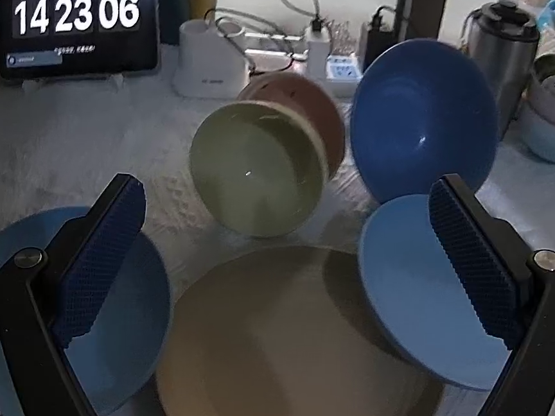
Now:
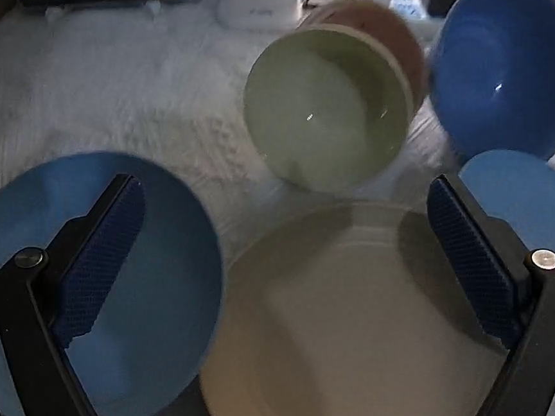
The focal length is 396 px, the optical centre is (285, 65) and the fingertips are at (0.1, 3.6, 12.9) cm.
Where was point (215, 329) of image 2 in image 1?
[159, 353]
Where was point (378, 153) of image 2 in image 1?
[304, 203]
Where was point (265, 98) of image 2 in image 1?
[208, 159]
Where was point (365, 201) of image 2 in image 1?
[296, 243]
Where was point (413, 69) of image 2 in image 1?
[330, 131]
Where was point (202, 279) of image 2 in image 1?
[154, 307]
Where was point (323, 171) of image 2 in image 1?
[259, 218]
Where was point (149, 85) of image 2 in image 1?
[114, 149]
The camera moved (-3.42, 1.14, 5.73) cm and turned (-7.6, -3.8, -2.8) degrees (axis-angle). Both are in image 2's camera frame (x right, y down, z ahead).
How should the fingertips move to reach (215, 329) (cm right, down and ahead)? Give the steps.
Match in image 1: (159, 353)
Lens distortion: too large to triangulate
Estimated depth ≈ 15.2 cm
Right of the camera ≈ -3.2 cm
Down from the camera ≈ 12.2 cm
Offset = (right, down, depth) - fingertips = (-3.2, 12.2, 15.2) - (0.1, 3.6, 12.9) = (-3.3, 8.6, 2.3) cm
Between the fingers? no
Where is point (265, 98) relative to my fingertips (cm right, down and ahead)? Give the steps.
Match in image 1: (208, 159)
Lens distortion: too large to triangulate
Estimated depth ≈ 29.6 cm
Right of the camera = (x - centre x) · depth / focal length = (265 - 285) · 29.6 / 396 = -1.5 cm
Down from the camera = (y - centre y) · depth / focal length = (98 - 65) · 29.6 / 396 = 2.5 cm
Offset = (right, down, depth) - fingertips = (-1.5, 2.5, 29.6) - (0.1, 3.6, 12.9) = (-1.6, -1.1, 16.7) cm
Between the fingers? no
